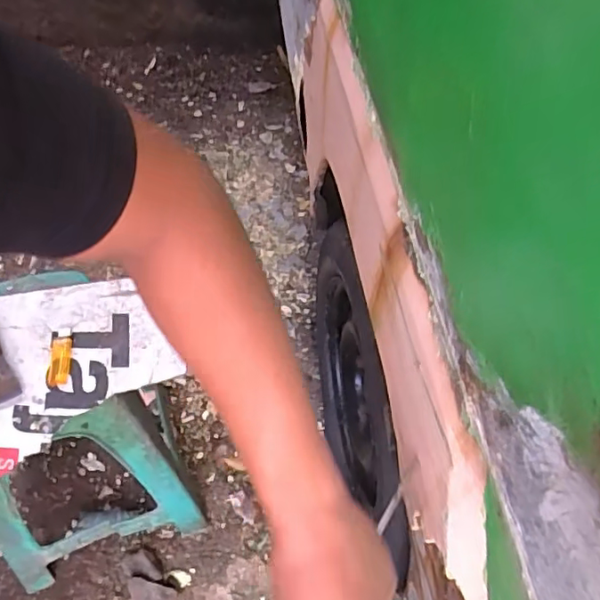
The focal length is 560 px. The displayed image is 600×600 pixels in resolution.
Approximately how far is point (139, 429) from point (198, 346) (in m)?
0.502

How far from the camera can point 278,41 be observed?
1.807m

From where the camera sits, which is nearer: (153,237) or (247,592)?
(153,237)

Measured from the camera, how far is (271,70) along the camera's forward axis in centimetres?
186.4

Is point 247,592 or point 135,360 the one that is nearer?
point 135,360

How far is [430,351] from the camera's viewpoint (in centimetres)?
42.2

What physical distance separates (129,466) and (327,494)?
53.4cm

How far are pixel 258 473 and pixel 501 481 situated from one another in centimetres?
14.3

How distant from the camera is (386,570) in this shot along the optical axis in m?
0.370

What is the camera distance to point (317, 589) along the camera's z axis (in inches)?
13.59

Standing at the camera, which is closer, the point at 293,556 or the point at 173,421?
the point at 293,556

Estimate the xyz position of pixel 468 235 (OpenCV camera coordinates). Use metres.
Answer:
(0.156, -0.060, 0.536)

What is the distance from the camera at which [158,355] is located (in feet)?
2.306

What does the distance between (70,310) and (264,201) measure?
0.798 metres

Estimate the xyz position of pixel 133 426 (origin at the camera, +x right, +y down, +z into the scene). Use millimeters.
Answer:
(-229, 175, 757)

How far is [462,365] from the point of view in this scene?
0.369 m

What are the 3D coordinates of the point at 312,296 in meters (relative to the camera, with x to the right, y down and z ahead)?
(0.026, -0.008, 1.309)

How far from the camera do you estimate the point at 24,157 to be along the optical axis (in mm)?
238

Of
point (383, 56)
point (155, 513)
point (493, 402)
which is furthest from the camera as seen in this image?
point (155, 513)

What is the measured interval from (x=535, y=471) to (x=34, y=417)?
56.7 centimetres

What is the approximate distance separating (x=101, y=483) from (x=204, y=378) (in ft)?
2.889

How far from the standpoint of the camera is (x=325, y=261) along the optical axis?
0.894 m

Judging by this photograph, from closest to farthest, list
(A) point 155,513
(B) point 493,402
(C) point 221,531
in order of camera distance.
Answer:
(B) point 493,402
(A) point 155,513
(C) point 221,531
